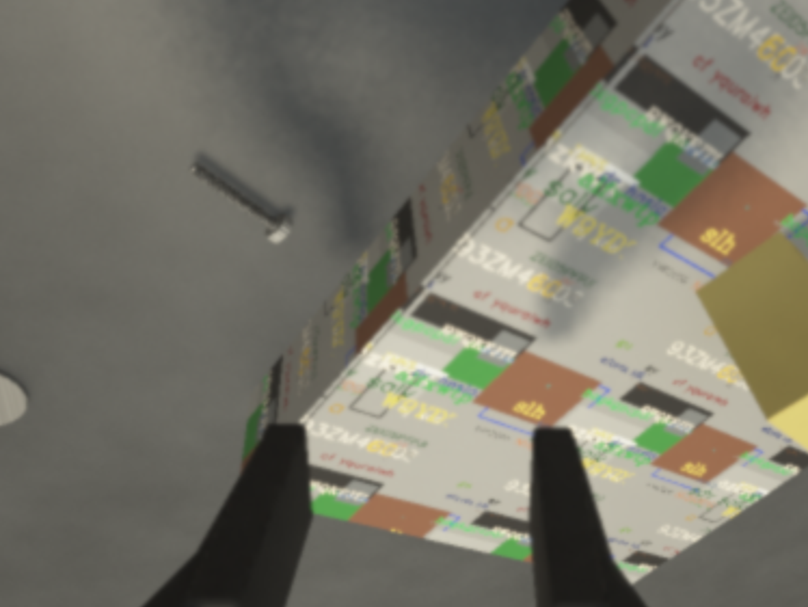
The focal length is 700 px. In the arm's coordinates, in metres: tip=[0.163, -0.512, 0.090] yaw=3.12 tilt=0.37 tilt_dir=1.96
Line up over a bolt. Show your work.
Bolt: pixel (266, 219)
Where the gripper would land: (409, 346)
Offset right in the image ~ -0.031 m
Offset up in the image ~ 0.017 m
Image right, in the arm's axes = (cos(yaw), sin(yaw)) = (cos(3.12), sin(3.12)) = (-1.000, 0.022)
Image up, in the arm's axes = (-sin(yaw), cos(yaw)) = (-0.022, -1.000)
Move = offset right * image right + offset up * image up = -0.031 * (-1.000, 0.022) + 0.017 * (-0.022, -1.000) = (0.031, -0.018) m
New position = tip + move = (0.163, -0.512) + (0.031, -0.018) = (0.194, -0.530) m
Length of the move = sqrt(0.031**2 + (-0.018)**2) = 0.036 m
Already lined up (within 0.02 m)? 0.036 >= 0.02, so no
